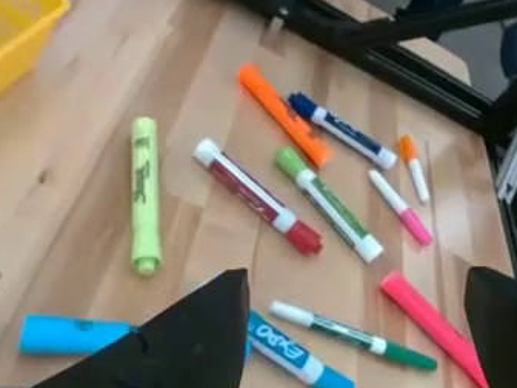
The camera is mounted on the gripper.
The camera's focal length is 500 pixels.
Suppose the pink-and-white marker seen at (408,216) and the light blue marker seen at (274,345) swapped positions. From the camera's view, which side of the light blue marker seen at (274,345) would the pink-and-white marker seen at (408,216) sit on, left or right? left
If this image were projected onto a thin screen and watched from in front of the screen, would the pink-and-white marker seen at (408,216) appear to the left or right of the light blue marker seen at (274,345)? right
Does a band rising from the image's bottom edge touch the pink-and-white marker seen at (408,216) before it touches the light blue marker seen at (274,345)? no
